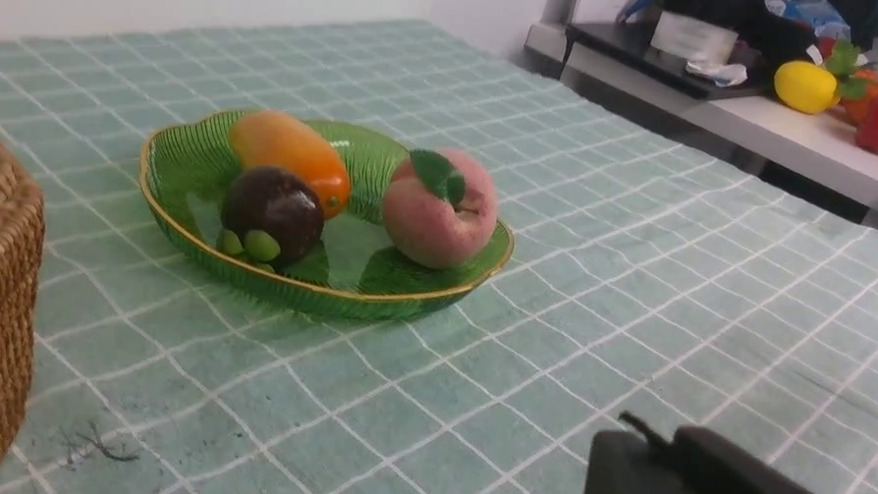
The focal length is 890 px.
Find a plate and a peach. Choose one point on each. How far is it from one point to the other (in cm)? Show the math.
Plate: pixel (186, 177), depth ≈ 62.9 cm
Peach: pixel (439, 233), depth ≈ 57.6 cm
Gap across the image ≈ 17.7 cm
Depth gap = 62.9 - 57.6 = 5.3 cm
Straight-line distance = √(gap across the image² + depth gap²) = √(17.7² + 5.3²) = 18.5 cm
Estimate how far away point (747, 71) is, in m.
1.441
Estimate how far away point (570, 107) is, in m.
1.108
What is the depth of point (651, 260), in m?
0.758
